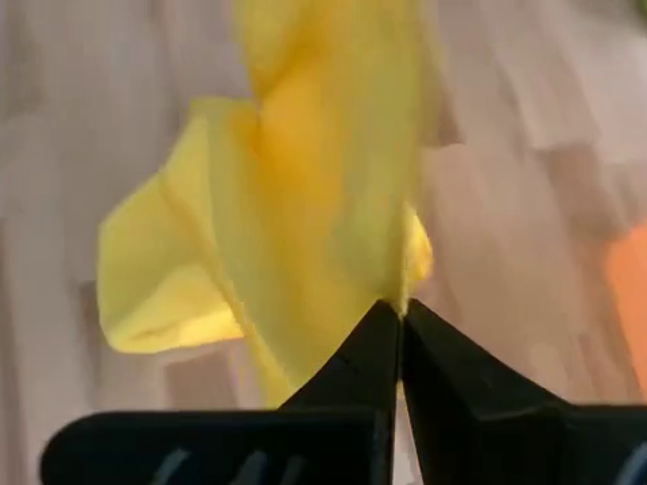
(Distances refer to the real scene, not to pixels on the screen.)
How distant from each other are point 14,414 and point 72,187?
14.4cm

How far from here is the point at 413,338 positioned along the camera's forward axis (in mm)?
84

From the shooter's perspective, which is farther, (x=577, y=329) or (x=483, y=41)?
(x=483, y=41)

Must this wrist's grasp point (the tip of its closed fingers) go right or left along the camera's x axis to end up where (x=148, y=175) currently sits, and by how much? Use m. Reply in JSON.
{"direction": "left", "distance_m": 0.134}

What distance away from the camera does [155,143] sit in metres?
0.302

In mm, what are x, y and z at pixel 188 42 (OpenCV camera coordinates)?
(-94, -141, 315)

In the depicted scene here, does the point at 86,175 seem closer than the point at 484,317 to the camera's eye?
No

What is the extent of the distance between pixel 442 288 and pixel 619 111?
171mm

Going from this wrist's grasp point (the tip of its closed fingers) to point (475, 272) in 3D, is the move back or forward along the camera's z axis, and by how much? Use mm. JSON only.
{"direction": "forward", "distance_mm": 158}

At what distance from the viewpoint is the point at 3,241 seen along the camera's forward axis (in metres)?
0.299

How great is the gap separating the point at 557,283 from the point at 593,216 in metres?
0.051

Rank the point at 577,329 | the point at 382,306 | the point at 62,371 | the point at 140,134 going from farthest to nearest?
1. the point at 140,134
2. the point at 62,371
3. the point at 577,329
4. the point at 382,306

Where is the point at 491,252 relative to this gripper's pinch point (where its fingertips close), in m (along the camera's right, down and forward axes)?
(0.087, -0.013, 0.159)

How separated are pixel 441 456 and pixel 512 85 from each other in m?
0.282

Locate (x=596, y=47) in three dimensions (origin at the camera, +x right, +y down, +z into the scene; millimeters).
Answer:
(190, -135, 286)

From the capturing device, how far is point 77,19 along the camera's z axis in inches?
12.85

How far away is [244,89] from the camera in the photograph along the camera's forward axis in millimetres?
303

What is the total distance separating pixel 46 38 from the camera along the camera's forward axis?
0.326m

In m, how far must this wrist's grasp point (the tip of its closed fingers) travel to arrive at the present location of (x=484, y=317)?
0.174

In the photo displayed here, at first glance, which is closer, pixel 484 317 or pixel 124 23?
pixel 484 317

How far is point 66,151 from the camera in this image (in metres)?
0.307

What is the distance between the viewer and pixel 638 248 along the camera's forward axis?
258 mm

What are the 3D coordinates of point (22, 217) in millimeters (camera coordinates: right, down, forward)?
(-197, -16, 301)

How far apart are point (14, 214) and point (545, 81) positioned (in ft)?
1.200

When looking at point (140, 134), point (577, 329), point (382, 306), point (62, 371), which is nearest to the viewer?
point (382, 306)

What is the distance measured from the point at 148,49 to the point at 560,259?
313 mm

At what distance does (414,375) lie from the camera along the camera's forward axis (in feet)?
0.275
